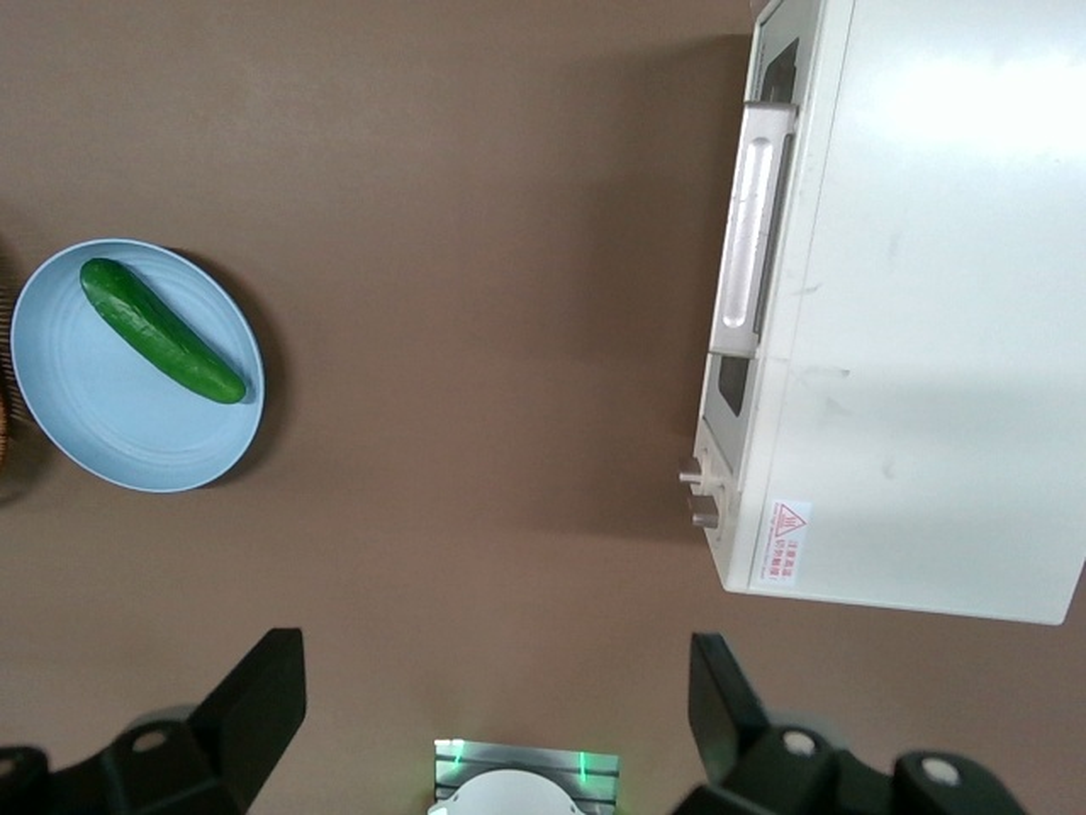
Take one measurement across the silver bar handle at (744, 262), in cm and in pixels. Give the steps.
Real span ≈ 13.0 cm
Edge pixels: (729, 353), (771, 104)
Apparent span = √((771 − 729)² + (353 − 104)²) = 253 px
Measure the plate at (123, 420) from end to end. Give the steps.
Real span ≈ 22.3 cm
Edge pixels: (40, 269), (233, 462)
Apparent span = √((233 − 40)² + (462 − 269)²) = 273 px
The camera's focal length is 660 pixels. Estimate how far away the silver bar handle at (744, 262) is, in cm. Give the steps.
Depth = focal length × real span ÷ apparent span = 660 × 13.0 ÷ 253 = 33.9 cm
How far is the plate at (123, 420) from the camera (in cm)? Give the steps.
Depth = focal length × real span ÷ apparent span = 660 × 22.3 ÷ 273 = 53.9 cm
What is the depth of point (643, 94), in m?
0.502
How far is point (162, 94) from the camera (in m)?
0.521
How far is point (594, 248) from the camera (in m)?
0.537
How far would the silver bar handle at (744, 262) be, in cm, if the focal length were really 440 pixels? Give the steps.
Depth = focal length × real span ÷ apparent span = 440 × 13.0 ÷ 253 = 22.6 cm
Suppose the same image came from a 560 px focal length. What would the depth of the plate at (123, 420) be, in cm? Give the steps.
Depth = focal length × real span ÷ apparent span = 560 × 22.3 ÷ 273 = 45.7 cm
